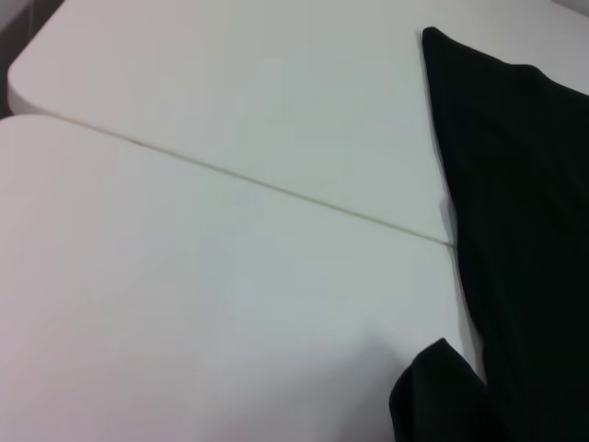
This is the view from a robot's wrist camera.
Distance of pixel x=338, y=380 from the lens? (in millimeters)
256 mm.

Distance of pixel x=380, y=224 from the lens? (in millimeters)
338 mm.

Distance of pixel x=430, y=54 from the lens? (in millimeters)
513 mm.

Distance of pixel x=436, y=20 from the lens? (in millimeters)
588 mm.

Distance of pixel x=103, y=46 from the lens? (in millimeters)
358 mm.

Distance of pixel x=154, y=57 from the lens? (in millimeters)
369 mm.

